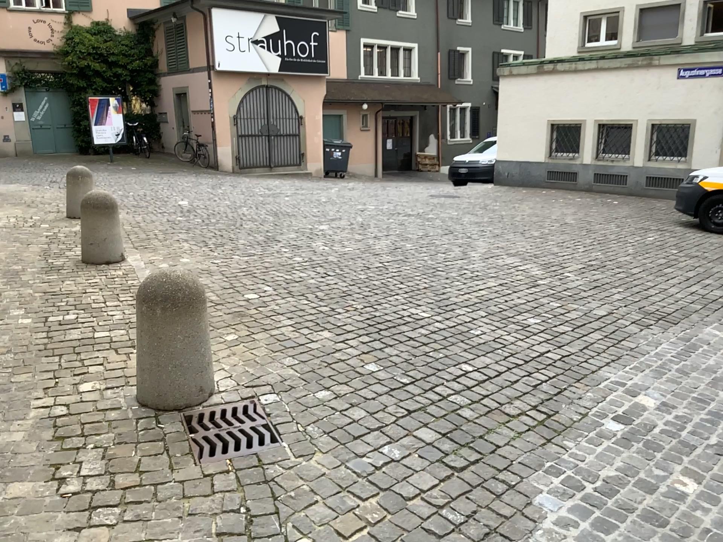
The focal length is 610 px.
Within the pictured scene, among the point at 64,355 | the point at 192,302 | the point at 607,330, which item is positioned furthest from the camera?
the point at 607,330

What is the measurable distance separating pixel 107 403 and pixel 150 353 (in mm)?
411

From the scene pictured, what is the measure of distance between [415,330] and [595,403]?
1.39 metres

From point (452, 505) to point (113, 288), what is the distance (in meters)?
3.59

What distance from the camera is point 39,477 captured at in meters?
2.49

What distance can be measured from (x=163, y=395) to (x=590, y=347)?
2.98 m

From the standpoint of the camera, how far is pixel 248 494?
7.91ft

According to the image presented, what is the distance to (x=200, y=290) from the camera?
3.01m

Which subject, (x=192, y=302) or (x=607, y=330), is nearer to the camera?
(x=192, y=302)

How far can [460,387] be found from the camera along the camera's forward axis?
3.54 metres

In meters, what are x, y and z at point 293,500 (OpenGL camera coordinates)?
(-0.24, -0.90, -2.39)

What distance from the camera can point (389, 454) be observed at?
276 cm

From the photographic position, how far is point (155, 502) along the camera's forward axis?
91.7 inches

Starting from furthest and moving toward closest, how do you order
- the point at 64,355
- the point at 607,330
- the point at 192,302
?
the point at 607,330
the point at 64,355
the point at 192,302

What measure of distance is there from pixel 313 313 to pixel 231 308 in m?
0.63

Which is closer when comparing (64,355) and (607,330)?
(64,355)

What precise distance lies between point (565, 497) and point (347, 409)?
3.72ft

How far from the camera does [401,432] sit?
2.97 m

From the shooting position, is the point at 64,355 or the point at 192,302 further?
the point at 64,355

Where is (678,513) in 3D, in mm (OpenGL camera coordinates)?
(1343, -1011, -2527)

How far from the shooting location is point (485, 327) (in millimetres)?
4605

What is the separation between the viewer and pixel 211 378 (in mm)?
3281

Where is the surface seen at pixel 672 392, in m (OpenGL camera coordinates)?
(1.96, -0.75, -3.74)
